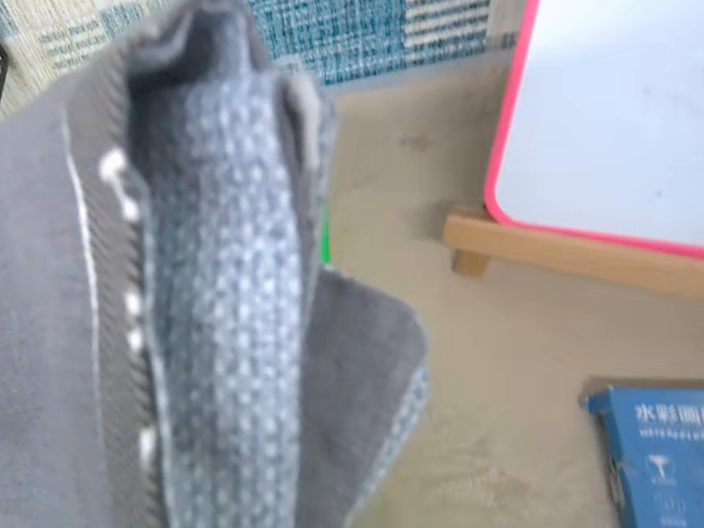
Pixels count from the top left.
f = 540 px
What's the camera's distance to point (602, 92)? approx. 32.8 cm
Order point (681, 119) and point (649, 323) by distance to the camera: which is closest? point (681, 119)
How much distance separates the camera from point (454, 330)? approx. 39.9 cm
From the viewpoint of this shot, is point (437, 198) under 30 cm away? no
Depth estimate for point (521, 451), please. approx. 35.5 cm
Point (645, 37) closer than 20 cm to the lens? no
